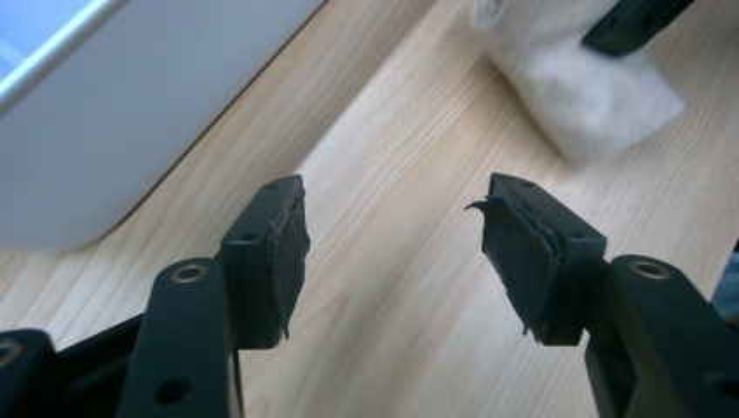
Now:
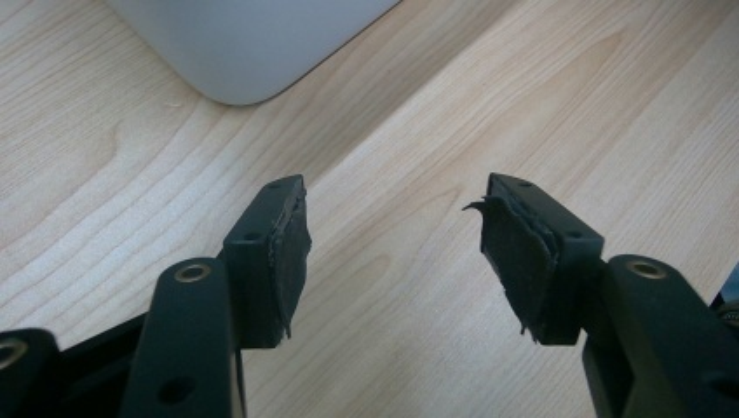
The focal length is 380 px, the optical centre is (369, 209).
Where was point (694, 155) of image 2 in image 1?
[630, 195]
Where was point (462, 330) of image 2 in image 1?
out of view
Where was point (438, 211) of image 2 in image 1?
[321, 331]
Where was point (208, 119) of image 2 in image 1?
[44, 268]
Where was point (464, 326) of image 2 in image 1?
out of view
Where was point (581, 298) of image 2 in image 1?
on the gripper
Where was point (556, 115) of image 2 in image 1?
[455, 179]
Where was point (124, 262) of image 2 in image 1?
out of view
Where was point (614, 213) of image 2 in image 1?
hidden
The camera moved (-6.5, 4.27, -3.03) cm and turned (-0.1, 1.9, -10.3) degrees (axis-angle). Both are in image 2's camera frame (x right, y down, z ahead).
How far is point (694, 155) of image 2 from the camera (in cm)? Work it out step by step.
Match in image 1: (630, 195)
Lens distortion: small
With the camera's turn undone = (630, 195) rotated by (0.1, -1.9, 10.3) degrees = (610, 239)
Disparity in x = 610 - 694 = -84 px
Pixels from centre = 610 - 369 = 241 px
Depth = (focal length * move right - pixels from centre * move ahead) / disparity = (380 * (-6.5) - 241 * (-3.03)) / (-84) = (-2470 - (-730.23)) / (-84) = -1739.77 / (-84) = 20.7 cm
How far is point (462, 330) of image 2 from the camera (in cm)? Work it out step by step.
Match in image 1: out of view, so can't triangulate
Depth by eye ≈ 16.7 cm
